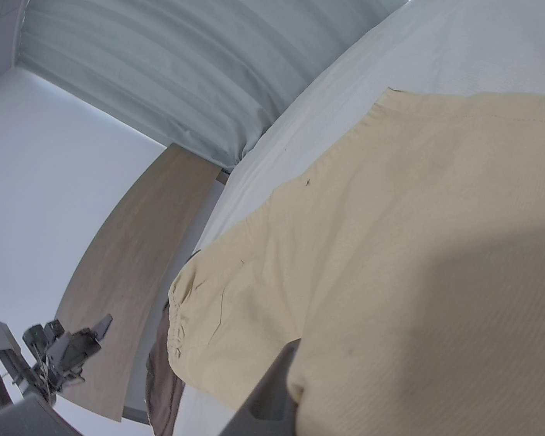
Input: What distance is pixel (208, 141) from the camera at?
Output: ~129.8 cm
Input: What depth does the camera see pixel (128, 298) at?
Output: ~75.6 cm
Input: what is distance of pixel (316, 75) to the camera
Output: ~89.4 cm
Input: Is pixel (200, 185) more in the foreground than pixel (244, 171)?
Output: No
Input: Looking at this photo, what's the depth of pixel (236, 113)?
Output: ~112.2 cm
Input: What depth does the camera see pixel (166, 287) at?
Output: ~86.8 cm
